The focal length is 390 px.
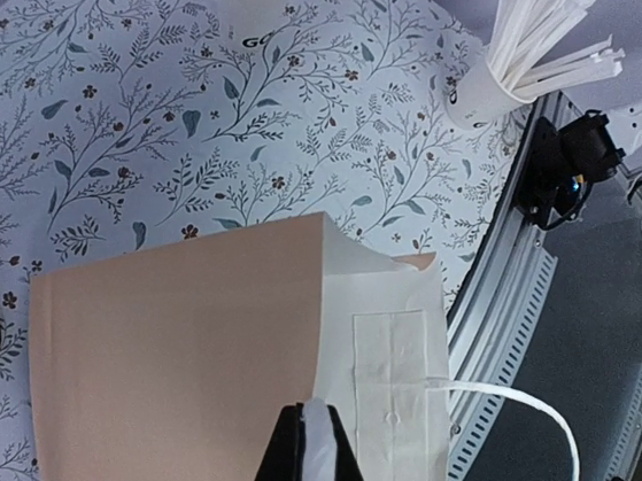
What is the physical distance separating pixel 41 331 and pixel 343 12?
0.533m

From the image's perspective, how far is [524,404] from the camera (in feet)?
1.435

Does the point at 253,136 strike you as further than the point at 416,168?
No

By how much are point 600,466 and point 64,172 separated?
0.865 m

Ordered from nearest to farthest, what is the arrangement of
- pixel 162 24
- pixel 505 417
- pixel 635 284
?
pixel 162 24 < pixel 505 417 < pixel 635 284

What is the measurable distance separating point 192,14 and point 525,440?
0.698 m

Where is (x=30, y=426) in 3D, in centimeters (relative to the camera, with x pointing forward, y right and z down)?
(27.2, -27.2, 18.1)

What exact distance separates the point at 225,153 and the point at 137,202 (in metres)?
0.104

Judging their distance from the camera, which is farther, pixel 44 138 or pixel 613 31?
pixel 613 31

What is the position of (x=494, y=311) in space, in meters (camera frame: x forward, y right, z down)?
(0.450, 0.215, 0.090)

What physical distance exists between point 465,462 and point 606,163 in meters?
0.403

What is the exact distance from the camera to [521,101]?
39.7 cm

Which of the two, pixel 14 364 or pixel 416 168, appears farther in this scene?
pixel 416 168

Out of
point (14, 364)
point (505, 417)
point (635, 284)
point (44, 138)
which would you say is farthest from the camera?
point (635, 284)

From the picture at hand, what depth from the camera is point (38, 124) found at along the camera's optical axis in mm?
330

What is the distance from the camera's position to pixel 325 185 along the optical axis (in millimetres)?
416

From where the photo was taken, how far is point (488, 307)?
449mm

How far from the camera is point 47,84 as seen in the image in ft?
1.115

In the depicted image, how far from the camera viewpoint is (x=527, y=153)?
1.745 feet

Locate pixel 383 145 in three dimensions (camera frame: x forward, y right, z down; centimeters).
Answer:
(45.0, 7.4, -11.2)

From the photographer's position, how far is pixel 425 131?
1.562 feet

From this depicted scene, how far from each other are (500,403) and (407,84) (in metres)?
0.429

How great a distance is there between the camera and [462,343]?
1.400 ft
